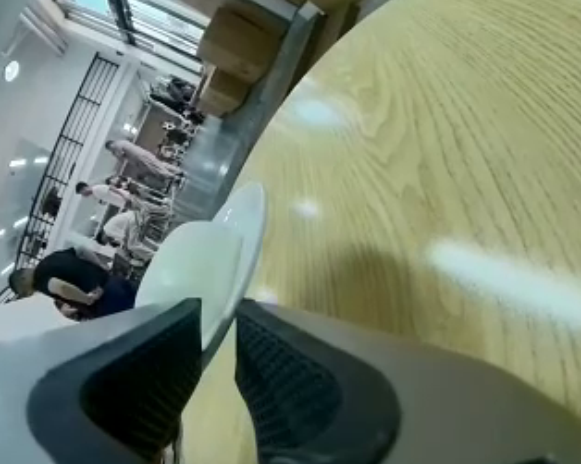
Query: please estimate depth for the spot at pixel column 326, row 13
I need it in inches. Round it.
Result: 72 inches
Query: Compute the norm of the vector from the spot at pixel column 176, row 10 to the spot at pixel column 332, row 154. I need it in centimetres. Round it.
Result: 418 centimetres
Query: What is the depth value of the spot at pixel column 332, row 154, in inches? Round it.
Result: 10 inches
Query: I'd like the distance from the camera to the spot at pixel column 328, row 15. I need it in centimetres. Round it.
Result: 179 centimetres
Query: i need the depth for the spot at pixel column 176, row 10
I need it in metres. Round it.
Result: 2.82 metres
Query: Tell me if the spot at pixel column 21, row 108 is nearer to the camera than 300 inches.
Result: Yes
